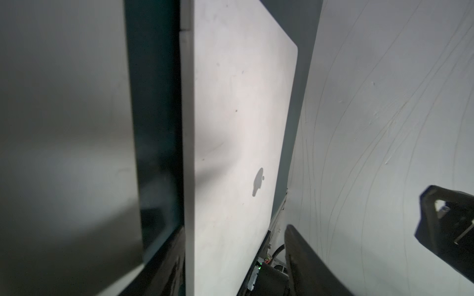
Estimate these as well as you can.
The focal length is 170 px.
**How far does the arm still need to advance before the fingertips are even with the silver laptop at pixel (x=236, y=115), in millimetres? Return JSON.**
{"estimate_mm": 49}

